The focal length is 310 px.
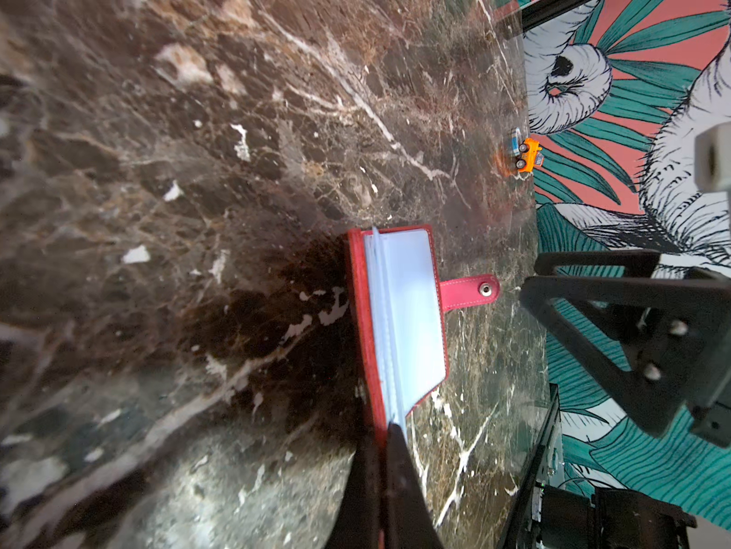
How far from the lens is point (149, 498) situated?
0.090m

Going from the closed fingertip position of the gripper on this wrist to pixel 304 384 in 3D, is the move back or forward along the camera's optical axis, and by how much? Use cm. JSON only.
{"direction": "forward", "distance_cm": 3.5}

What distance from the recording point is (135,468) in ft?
0.288

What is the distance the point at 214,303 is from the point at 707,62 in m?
0.789

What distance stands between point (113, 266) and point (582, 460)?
0.833 m

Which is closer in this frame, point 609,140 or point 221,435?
point 221,435

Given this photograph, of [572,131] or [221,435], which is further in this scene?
[572,131]

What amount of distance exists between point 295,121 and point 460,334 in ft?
0.669

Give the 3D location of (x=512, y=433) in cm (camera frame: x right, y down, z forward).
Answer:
(17.9, 18.0, 36.8)

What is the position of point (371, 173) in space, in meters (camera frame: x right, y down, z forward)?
(0.004, -0.055, 0.175)

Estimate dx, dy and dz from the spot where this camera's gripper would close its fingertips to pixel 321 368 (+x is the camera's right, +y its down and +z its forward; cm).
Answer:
(-2.5, -0.9, 4.3)

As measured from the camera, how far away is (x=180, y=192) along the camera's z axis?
0.099 metres

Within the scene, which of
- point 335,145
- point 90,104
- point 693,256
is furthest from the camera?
point 693,256

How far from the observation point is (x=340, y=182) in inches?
6.08

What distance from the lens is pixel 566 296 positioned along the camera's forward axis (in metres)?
0.152

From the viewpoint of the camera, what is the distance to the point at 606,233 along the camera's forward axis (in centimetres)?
56.8

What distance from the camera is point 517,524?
340 millimetres

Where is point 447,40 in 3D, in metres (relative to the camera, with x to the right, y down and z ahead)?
(0.076, -0.201, 0.273)

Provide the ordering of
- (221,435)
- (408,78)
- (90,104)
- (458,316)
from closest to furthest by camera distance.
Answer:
1. (90,104)
2. (221,435)
3. (408,78)
4. (458,316)

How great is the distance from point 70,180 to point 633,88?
0.781 m

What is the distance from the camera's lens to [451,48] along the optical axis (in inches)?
11.01

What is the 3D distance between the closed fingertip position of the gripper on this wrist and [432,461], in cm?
14.5

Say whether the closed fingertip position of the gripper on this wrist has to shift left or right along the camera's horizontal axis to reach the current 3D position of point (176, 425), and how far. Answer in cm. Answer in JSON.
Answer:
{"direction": "left", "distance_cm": 6.1}

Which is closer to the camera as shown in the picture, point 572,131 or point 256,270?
point 256,270

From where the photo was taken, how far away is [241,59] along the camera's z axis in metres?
0.116

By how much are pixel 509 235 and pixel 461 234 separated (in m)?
0.169

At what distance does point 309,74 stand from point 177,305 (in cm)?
11.0
